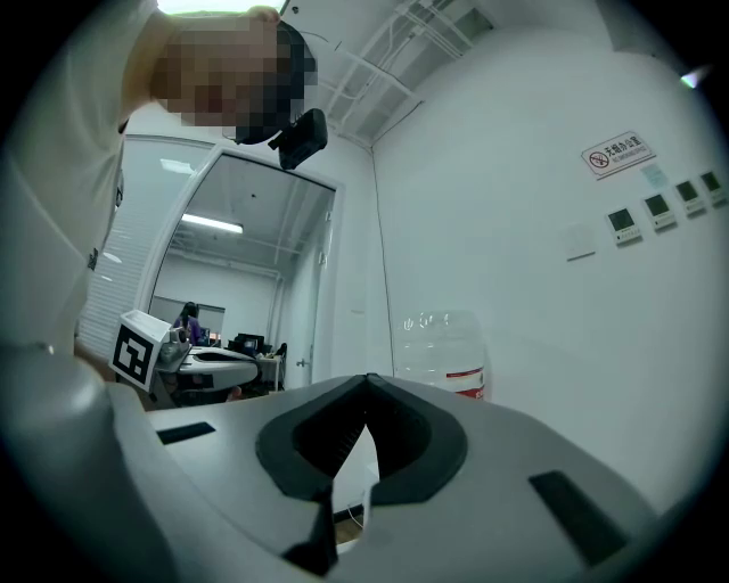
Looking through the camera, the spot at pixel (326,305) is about 95 centimetres away.
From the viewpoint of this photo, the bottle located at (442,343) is 38 centimetres away.
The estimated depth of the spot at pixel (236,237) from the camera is 327 centimetres.
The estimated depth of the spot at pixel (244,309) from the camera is 373 centimetres.
